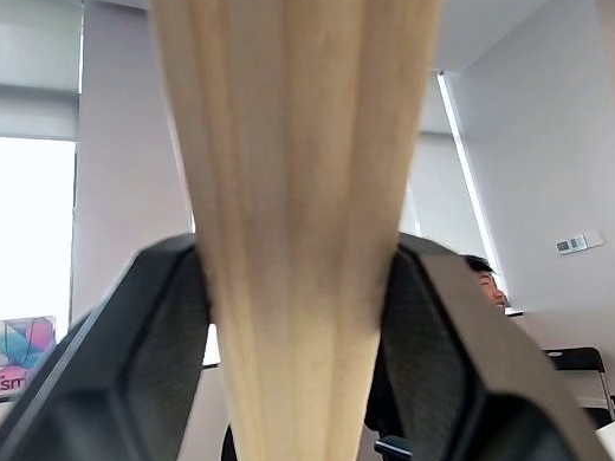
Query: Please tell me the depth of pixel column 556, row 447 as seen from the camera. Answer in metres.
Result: 0.049 metres
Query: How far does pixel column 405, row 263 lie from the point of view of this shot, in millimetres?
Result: 73 millimetres
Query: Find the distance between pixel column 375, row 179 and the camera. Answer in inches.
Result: 2.6 inches
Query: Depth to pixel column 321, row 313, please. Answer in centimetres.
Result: 7.8 centimetres
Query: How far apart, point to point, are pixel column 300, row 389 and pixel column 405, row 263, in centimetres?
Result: 4.2 centimetres
